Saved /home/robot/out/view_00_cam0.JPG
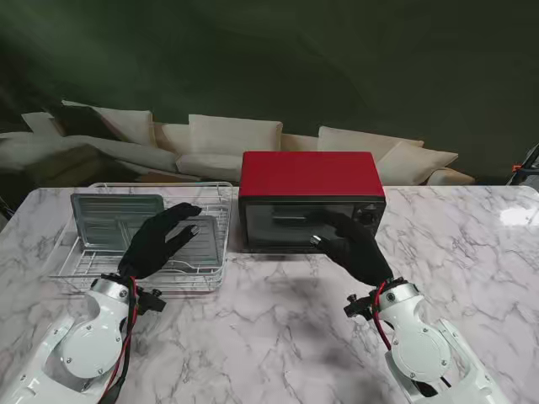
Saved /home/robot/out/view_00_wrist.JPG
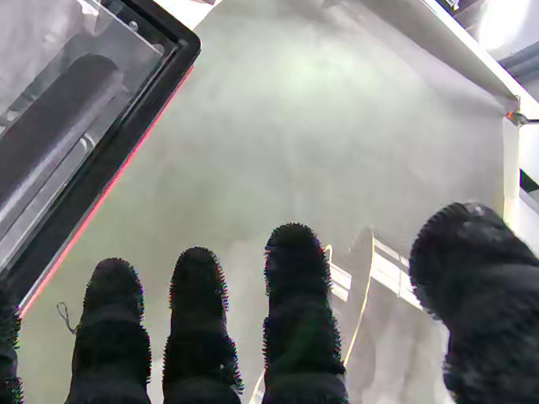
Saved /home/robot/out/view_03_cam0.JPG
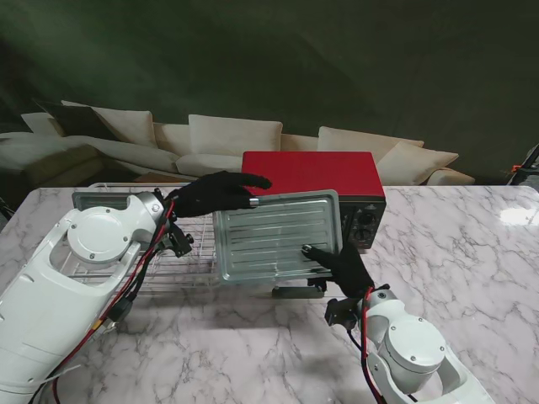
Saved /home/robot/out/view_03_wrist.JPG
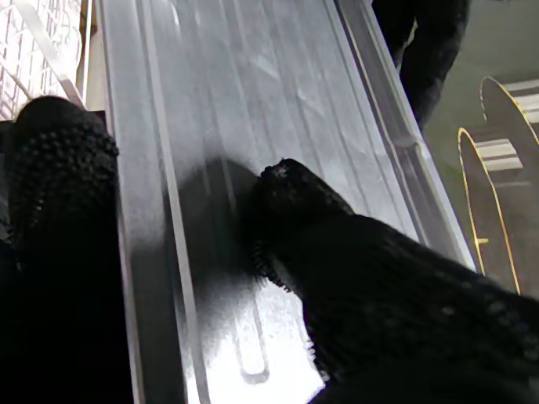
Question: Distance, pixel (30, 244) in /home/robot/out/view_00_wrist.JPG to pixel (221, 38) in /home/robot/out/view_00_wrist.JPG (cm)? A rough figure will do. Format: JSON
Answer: {"value_cm": 80}

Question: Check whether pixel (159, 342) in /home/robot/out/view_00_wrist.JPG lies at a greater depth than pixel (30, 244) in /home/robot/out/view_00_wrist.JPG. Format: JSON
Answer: {"value": true}

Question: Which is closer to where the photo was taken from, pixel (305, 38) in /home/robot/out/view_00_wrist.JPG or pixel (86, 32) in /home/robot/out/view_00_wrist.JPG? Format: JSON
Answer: {"value": "pixel (86, 32) in /home/robot/out/view_00_wrist.JPG"}

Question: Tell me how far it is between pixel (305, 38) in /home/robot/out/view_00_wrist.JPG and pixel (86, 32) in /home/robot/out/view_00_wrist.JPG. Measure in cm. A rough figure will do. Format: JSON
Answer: {"value_cm": 85}

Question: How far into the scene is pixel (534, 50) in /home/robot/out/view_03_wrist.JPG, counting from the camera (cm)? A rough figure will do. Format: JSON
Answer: {"value_cm": 85}

